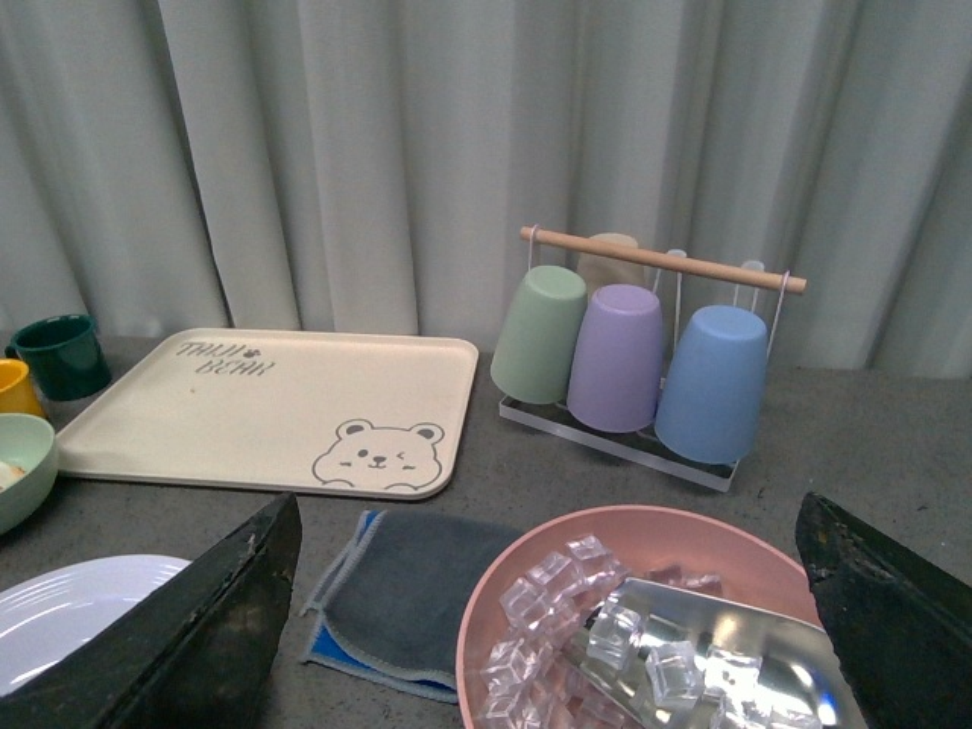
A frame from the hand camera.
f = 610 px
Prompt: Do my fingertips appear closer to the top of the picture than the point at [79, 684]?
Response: yes

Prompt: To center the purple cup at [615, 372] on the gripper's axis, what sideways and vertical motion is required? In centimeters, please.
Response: right 9.3, down 17.1

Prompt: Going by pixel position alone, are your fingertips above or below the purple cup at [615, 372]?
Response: below

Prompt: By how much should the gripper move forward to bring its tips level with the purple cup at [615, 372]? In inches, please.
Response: 13.3

